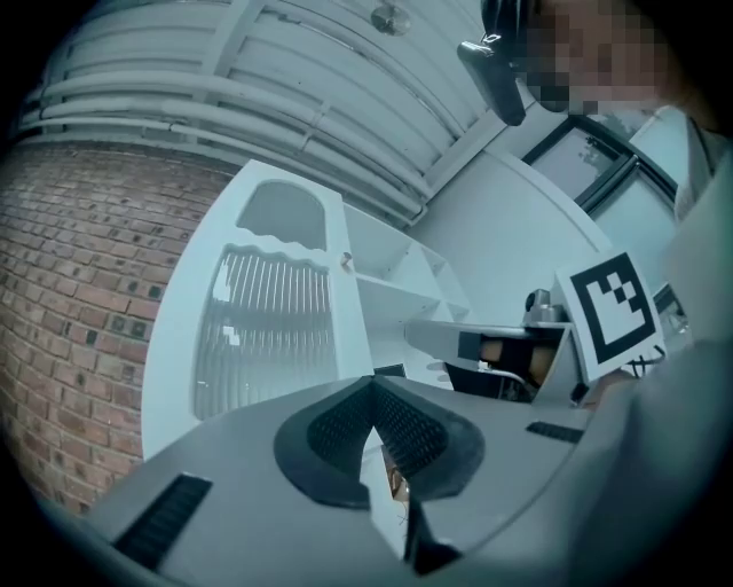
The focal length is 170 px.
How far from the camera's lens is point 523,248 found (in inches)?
32.02

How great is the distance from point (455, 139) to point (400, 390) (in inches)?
74.52

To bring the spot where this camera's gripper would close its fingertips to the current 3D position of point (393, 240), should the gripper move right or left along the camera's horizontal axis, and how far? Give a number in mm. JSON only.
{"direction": "right", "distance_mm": 98}

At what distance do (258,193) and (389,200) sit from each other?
1.082 meters

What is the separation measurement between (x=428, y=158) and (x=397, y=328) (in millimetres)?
1523

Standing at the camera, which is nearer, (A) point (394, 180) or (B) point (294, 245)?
(B) point (294, 245)

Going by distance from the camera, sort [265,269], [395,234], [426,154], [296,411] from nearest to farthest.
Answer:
[296,411] → [265,269] → [395,234] → [426,154]

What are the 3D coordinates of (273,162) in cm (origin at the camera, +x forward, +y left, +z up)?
(82.3, 57.8, 78.3)

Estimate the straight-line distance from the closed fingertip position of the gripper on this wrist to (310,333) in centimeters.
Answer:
17.2

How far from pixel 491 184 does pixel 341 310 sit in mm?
1455

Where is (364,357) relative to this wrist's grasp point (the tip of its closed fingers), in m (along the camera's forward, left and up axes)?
(0.165, 0.015, -0.055)

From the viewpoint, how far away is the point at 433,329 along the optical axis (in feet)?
0.433

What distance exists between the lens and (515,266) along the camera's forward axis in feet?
2.771

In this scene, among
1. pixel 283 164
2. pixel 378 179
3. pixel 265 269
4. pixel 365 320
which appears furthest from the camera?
pixel 378 179

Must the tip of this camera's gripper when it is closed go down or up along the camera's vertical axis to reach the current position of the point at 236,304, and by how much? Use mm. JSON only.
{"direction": "up", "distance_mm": 36}

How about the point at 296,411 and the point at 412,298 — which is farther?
the point at 412,298

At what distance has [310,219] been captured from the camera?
1.271ft

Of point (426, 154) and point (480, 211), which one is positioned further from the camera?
point (426, 154)

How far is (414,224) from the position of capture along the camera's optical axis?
1.409 metres

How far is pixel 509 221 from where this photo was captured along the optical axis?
899 mm

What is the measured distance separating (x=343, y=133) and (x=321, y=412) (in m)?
1.162

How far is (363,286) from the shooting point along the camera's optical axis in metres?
0.421

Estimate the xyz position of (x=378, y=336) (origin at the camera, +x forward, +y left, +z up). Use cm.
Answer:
(64.7, -3.7, -17.1)

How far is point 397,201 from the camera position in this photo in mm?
1194

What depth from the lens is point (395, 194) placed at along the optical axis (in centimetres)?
114.4

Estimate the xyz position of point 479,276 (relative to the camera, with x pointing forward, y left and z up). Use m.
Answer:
(1.027, -0.727, 0.098)

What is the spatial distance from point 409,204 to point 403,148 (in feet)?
1.724
